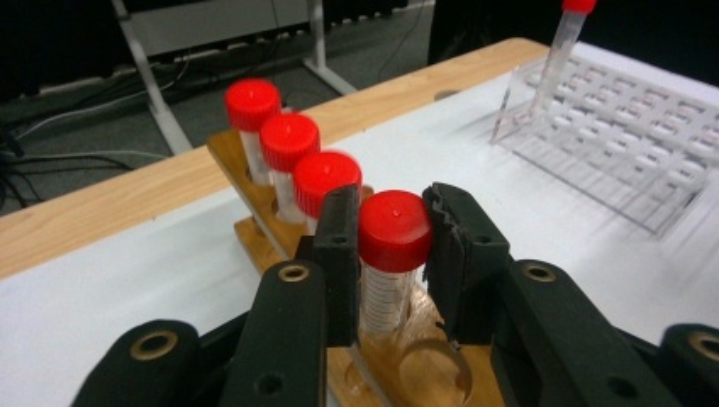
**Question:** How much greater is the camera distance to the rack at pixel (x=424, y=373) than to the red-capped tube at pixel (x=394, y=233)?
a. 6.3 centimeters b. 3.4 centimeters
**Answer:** b. 3.4 centimeters

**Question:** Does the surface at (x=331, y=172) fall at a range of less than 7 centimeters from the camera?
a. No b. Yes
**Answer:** a. No

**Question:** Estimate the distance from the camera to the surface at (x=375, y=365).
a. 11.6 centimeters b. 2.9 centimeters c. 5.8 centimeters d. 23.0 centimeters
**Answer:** a. 11.6 centimeters

